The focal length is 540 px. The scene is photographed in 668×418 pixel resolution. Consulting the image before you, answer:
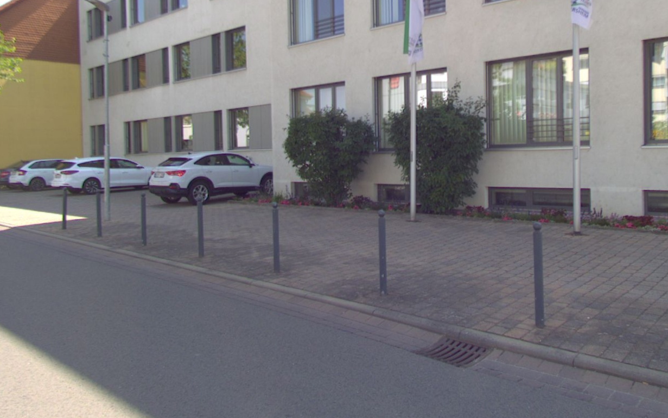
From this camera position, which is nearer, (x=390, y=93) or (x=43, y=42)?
(x=390, y=93)

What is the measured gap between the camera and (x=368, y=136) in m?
14.4

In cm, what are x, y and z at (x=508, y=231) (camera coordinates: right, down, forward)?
(308, 39, 939)

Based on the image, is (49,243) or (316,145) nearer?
(49,243)

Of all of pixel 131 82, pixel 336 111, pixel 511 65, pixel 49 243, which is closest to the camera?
pixel 49 243

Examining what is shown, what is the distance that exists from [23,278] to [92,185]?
16.4 meters

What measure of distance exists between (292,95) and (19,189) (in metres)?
17.2

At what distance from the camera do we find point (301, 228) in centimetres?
1107

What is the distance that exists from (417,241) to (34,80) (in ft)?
98.6

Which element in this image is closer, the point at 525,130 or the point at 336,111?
the point at 525,130

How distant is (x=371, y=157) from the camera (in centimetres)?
1438

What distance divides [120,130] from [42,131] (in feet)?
17.9

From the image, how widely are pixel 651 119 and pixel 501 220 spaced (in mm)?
3457

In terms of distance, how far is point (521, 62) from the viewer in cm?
1179

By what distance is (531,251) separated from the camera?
7.71 metres

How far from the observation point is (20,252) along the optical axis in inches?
380

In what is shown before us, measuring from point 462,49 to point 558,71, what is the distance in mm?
2314

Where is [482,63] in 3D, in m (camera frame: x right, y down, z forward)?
(3.40, -3.21, 11.91)

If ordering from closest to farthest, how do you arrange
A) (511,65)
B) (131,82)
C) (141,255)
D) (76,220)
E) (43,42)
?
(141,255) → (511,65) → (76,220) → (131,82) → (43,42)

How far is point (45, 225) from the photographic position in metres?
13.5

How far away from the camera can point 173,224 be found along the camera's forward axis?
12739mm

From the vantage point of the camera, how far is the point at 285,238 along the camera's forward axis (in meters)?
9.96

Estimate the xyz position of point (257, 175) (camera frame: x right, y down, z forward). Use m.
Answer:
(-2.49, -1.09, 18.08)
